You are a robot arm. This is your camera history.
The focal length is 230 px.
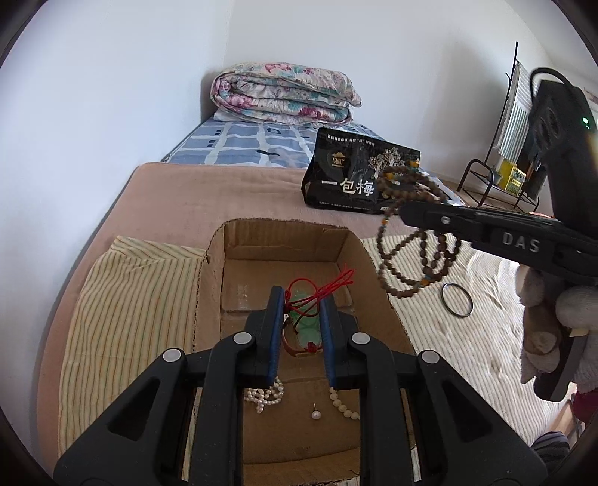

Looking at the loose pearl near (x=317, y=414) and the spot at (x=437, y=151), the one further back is the spot at (x=437, y=151).
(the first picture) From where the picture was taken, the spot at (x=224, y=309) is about 228 mm away.
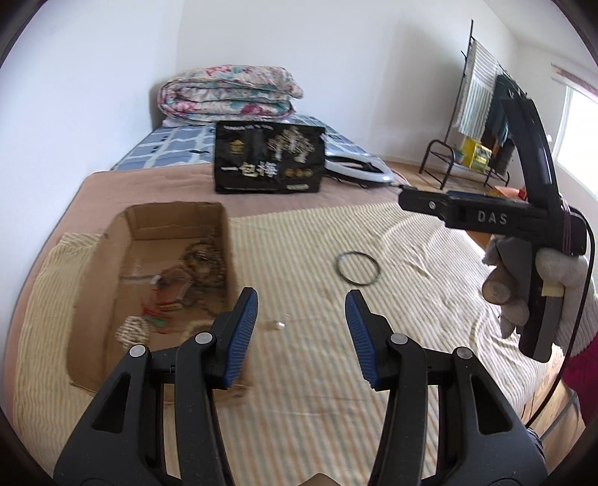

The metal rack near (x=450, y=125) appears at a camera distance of 1509 mm.
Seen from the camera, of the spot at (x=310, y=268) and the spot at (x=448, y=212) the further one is the spot at (x=310, y=268).
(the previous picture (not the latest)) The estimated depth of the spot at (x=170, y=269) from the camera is 256 mm.
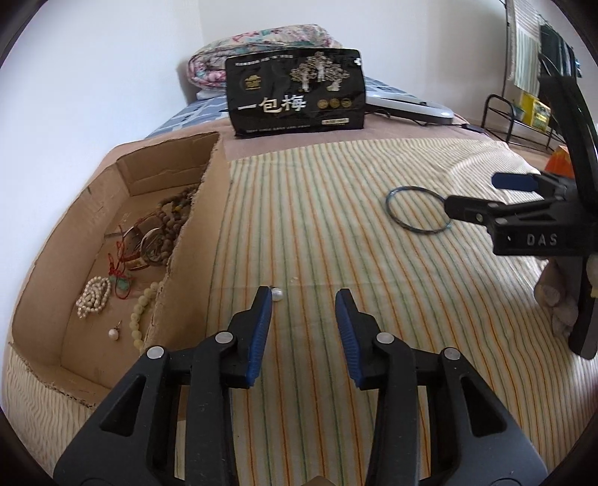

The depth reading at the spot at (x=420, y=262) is 159 mm.
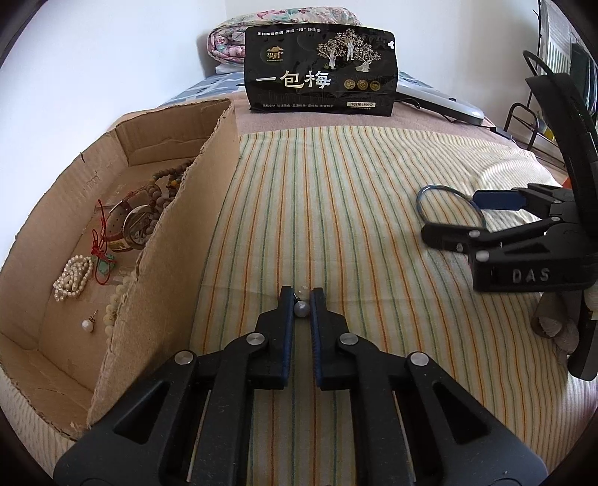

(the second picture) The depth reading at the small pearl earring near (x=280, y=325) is 246 mm.
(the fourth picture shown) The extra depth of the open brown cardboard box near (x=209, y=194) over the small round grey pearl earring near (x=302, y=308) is 23 mm.
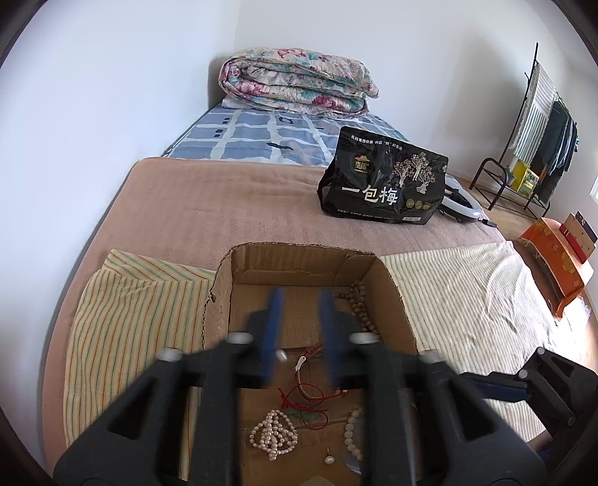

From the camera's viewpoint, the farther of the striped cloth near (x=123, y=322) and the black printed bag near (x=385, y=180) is the black printed bag.
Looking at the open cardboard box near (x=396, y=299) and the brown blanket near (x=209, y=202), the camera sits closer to the open cardboard box.
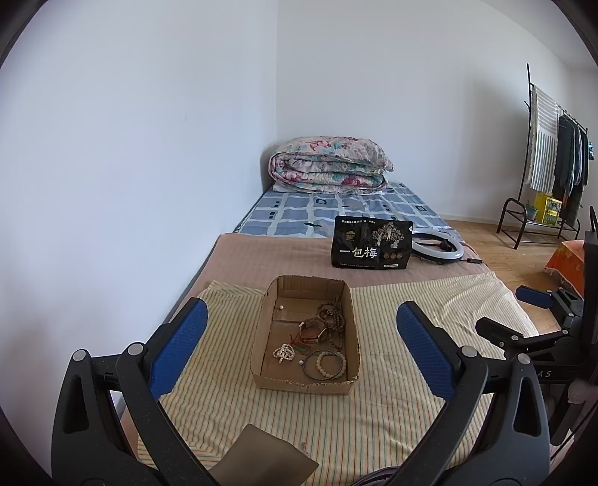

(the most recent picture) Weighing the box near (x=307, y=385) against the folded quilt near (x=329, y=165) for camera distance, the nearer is the box.
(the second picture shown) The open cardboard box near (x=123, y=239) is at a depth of 266 mm.
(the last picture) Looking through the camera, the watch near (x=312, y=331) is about 445 mm away.
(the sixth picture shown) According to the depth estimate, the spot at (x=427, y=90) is 1365 mm from the camera.
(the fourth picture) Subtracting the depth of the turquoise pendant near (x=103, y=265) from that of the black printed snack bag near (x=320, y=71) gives 154 mm.
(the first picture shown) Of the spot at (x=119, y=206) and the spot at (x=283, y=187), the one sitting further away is the spot at (x=283, y=187).
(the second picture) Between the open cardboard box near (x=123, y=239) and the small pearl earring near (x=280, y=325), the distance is 255 mm.
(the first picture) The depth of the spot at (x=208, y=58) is 798 mm.
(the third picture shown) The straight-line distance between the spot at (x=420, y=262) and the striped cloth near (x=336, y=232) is 72 mm.
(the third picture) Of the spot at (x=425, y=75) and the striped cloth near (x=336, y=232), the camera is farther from the spot at (x=425, y=75).
